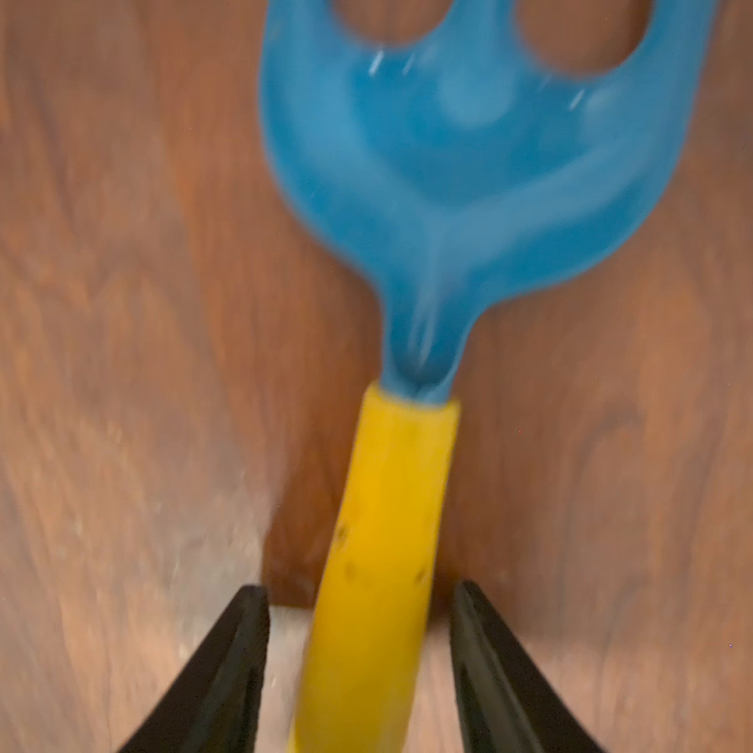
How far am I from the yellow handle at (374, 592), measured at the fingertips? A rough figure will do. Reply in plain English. Close to 22 mm.
